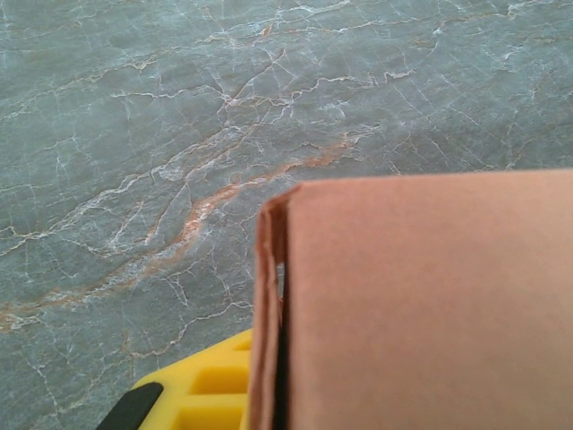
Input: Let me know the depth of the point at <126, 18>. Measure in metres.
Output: 0.197 metres
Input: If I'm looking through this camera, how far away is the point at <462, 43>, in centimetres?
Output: 19.0 centimetres
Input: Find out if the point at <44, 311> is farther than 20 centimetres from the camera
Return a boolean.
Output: False
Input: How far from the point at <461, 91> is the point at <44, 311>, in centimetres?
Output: 20.6 centimetres
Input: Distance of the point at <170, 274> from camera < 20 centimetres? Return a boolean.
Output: True
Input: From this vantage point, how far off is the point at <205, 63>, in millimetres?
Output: 182 millimetres
